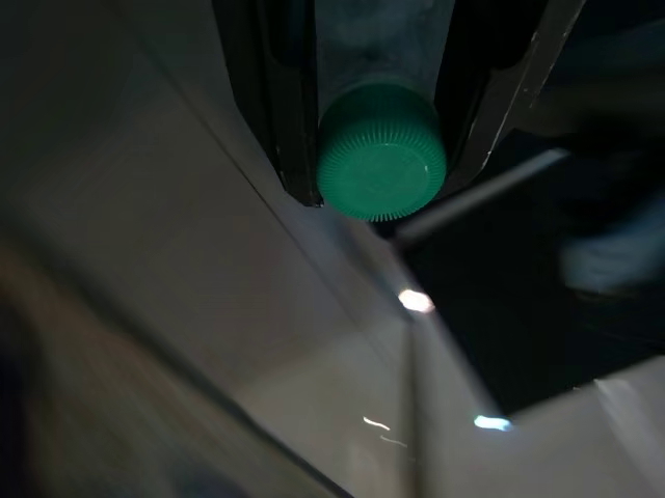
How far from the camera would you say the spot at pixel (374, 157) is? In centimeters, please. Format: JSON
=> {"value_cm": 7.5}
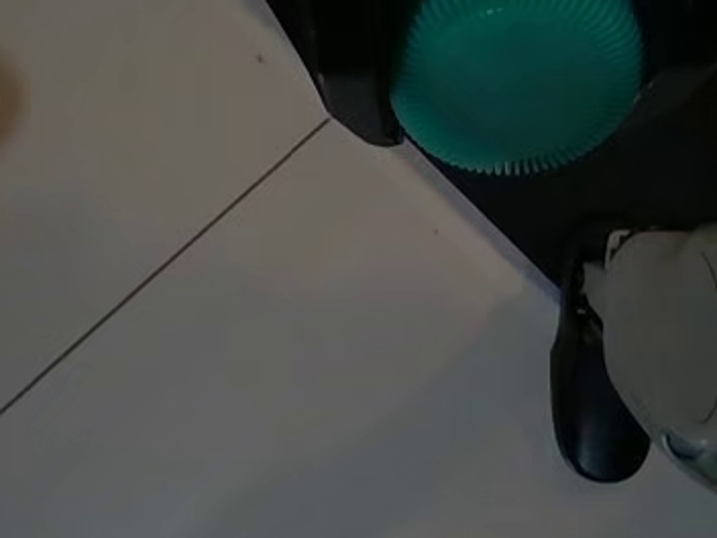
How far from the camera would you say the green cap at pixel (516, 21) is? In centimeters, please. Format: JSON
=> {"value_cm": 7.5}
